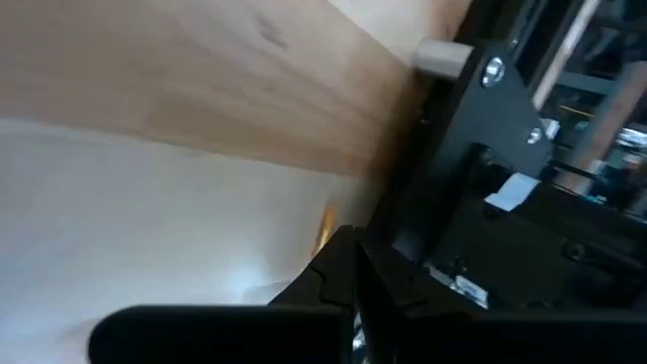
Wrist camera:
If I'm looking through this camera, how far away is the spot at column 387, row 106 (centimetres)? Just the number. 12.1
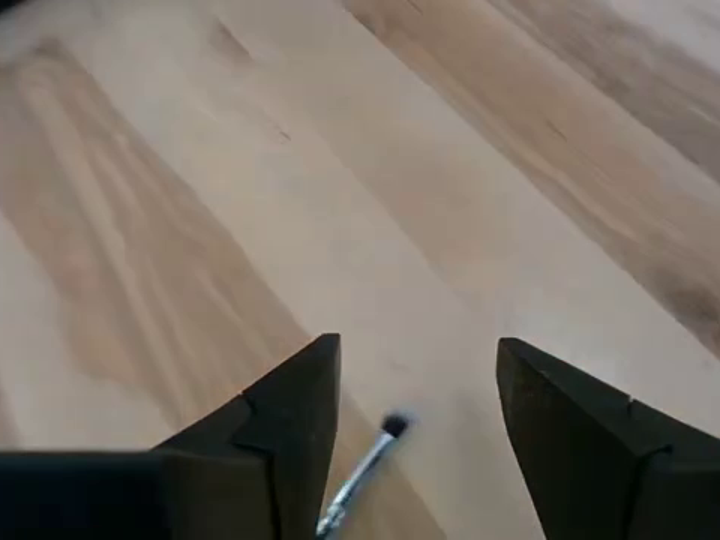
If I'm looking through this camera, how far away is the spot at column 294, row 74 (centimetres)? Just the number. 19.2
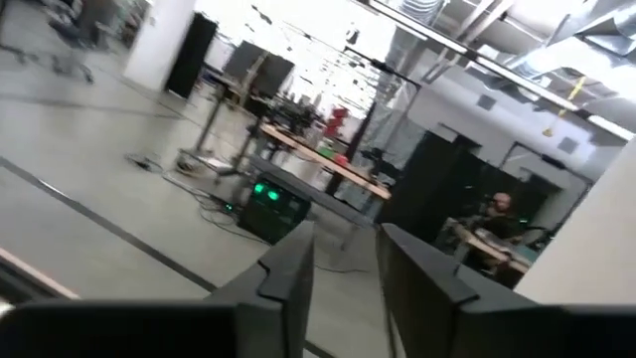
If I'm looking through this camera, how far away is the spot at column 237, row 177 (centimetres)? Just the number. 359.3
